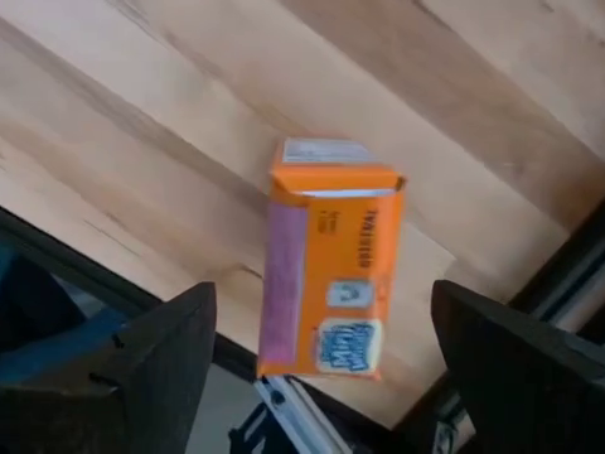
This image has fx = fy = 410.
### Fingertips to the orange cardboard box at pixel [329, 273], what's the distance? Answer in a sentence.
Measured from the fingertips, the orange cardboard box is 0.7 inches away.

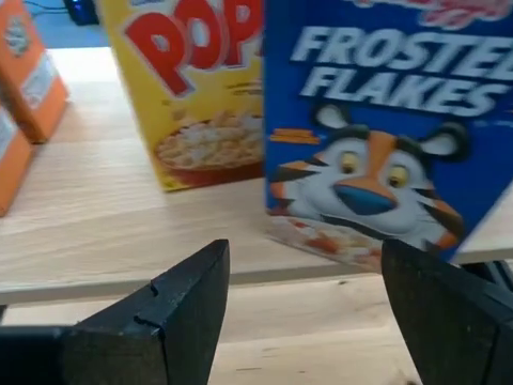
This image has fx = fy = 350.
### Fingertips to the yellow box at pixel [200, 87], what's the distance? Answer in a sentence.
Measured from the fingertips, the yellow box is 3.0 inches away.

